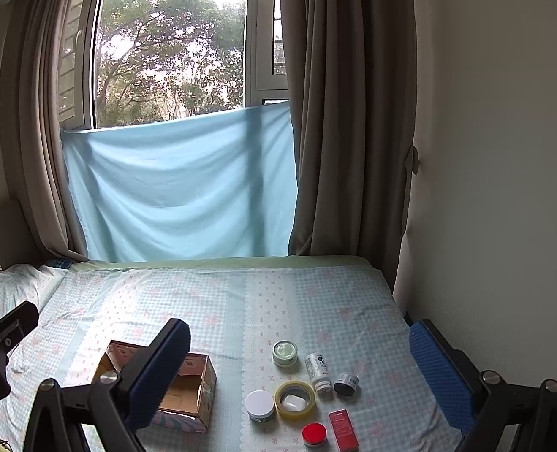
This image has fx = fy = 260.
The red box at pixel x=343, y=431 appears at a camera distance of 0.407 meters.
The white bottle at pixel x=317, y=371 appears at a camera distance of 0.562 meters.
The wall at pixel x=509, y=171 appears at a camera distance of 0.445 meters.
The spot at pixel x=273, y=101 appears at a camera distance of 1.054 meters.
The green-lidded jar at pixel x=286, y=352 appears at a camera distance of 0.627 meters.
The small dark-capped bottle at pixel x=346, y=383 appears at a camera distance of 0.515 meters.
